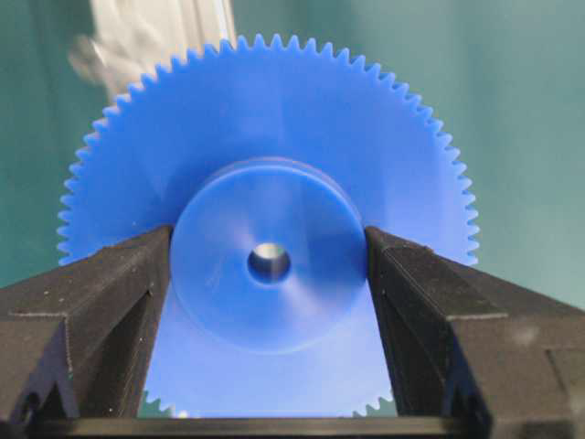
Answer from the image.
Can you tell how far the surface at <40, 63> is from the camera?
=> 308mm.
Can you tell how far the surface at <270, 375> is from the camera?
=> 170mm.
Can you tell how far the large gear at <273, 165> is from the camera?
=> 148mm.
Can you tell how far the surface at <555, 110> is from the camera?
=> 267mm.
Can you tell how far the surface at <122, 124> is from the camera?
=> 159mm.
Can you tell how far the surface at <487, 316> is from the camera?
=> 96mm.
